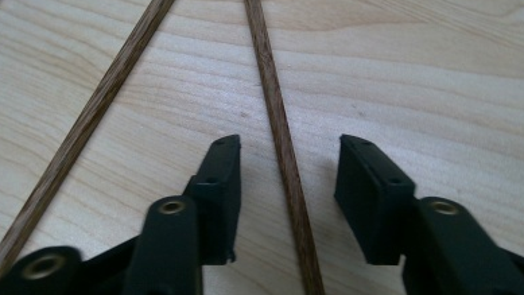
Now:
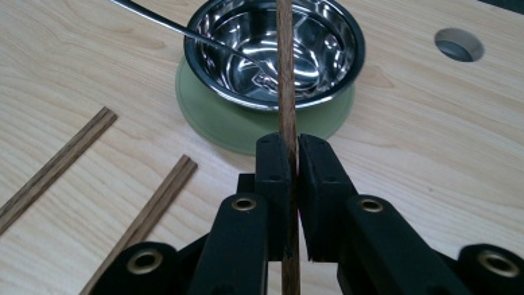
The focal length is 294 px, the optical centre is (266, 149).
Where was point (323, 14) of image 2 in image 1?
out of view
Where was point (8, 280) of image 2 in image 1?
out of view
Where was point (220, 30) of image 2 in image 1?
out of view
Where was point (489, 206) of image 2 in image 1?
out of view
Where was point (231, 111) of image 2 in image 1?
out of view
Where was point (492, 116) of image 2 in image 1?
out of view
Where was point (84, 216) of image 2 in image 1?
out of view
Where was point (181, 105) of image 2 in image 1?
out of view
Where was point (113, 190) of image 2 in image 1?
out of view
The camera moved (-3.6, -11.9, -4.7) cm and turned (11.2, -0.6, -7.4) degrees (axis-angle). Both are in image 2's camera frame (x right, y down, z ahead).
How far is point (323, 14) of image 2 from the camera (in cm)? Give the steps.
In image 1: out of view, so can't triangulate
Depth by eye ≈ 24.9 cm
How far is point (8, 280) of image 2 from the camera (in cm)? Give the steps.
In image 1: out of view, so can't triangulate
Depth by eye ≈ 18.6 cm
